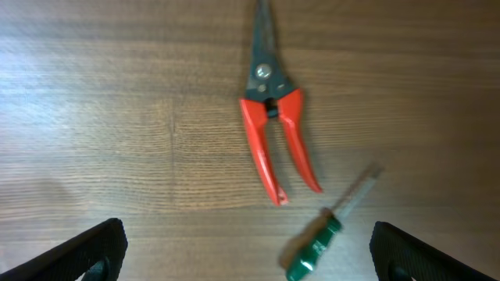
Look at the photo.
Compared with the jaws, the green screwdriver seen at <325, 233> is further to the right in the image.
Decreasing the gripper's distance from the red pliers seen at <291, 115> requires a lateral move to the right.
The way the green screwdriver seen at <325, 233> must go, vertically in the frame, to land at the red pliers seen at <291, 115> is up.
